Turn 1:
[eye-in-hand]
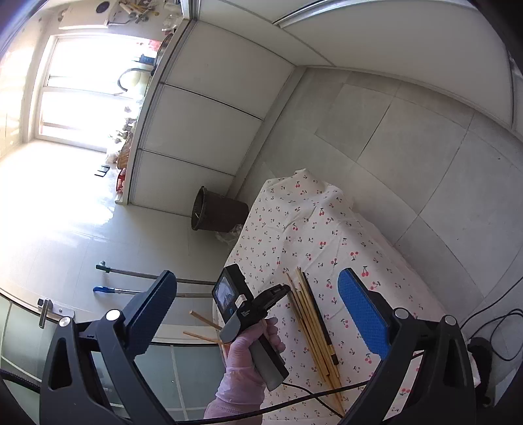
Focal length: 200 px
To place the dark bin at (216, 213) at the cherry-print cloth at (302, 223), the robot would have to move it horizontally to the right in the image.
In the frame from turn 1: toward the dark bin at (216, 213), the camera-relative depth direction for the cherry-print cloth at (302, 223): farther
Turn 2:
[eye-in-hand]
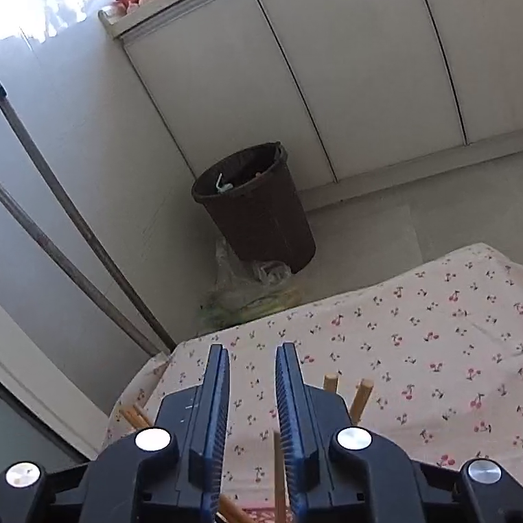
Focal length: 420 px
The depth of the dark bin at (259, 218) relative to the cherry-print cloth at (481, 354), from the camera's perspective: farther.
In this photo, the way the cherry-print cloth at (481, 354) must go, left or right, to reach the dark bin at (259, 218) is left.
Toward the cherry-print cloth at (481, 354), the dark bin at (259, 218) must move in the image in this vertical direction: down.
